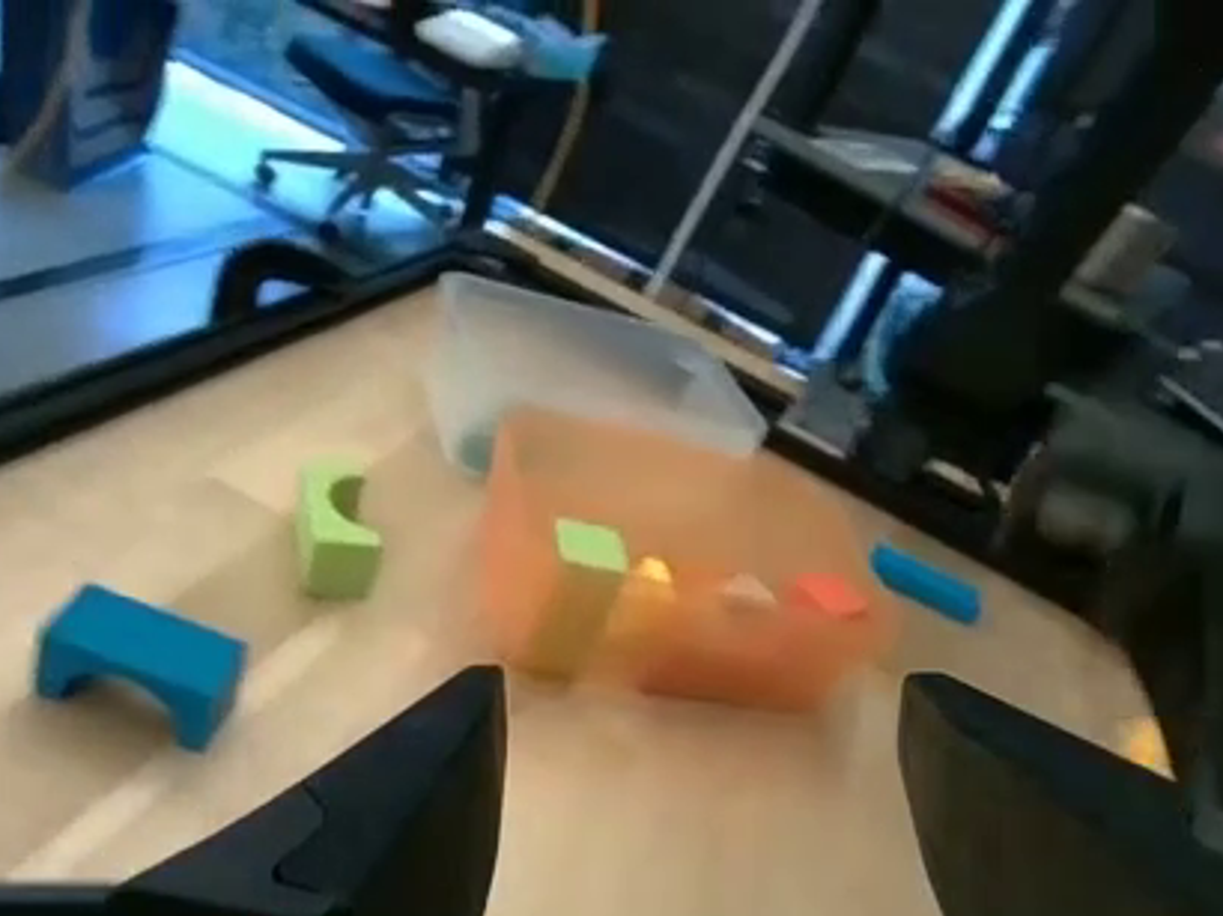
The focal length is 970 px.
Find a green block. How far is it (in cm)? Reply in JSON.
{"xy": [335, 529], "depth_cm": 41.0}
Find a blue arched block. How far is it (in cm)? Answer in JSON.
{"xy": [141, 657], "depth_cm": 32.0}
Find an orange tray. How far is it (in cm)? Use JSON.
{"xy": [654, 583], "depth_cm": 40.7}
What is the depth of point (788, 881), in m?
0.387
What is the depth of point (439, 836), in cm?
7.7
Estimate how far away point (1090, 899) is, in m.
0.071
